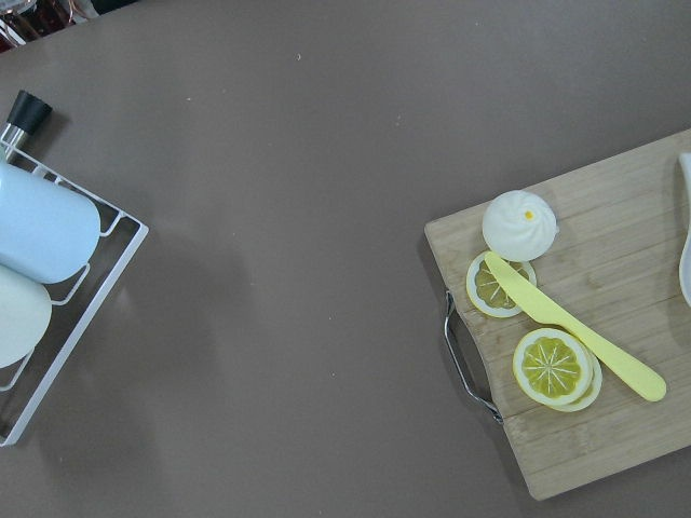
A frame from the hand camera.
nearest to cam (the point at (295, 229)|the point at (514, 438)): The point at (514, 438).
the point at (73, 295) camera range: 46.1 centimetres.
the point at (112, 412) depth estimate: 43.7 centimetres.
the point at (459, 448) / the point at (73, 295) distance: 36.7 centimetres.
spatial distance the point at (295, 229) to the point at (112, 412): 22.7 centimetres.
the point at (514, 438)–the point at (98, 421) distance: 34.9 centimetres.
